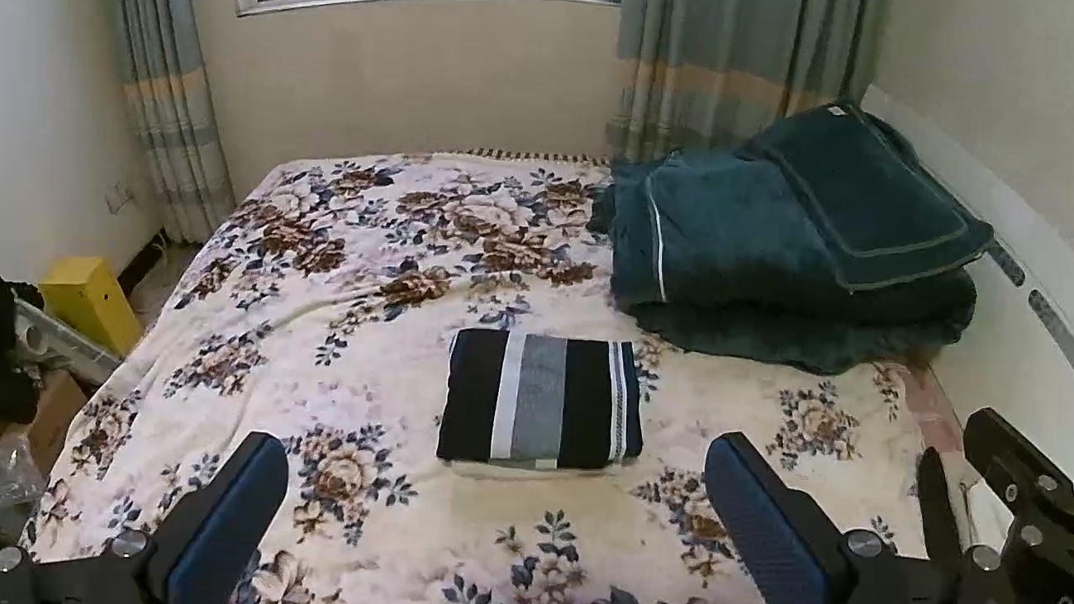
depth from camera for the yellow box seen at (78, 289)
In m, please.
1.131 m
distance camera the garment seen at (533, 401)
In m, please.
0.752 m
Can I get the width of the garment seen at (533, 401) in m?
0.292 m
